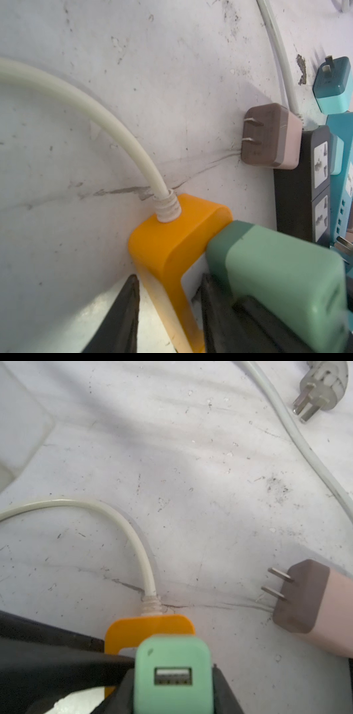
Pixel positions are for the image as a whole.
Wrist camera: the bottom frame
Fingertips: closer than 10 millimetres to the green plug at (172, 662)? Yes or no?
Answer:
no
